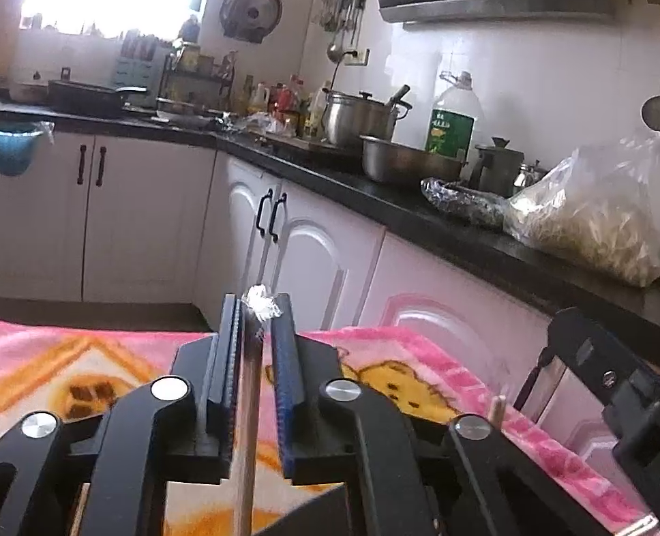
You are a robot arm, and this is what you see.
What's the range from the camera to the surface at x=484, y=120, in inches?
43.2 inches.
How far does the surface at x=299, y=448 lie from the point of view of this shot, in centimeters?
Roughly 7.2 centimeters from the viewpoint.
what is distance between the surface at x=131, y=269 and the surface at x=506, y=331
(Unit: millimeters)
Around 1209 millimeters, point to point.
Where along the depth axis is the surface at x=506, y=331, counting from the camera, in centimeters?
Roughly 54.0 centimeters from the viewpoint.
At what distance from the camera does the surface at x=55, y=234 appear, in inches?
The depth is 44.1 inches.
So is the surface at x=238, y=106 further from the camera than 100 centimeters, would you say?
Yep.
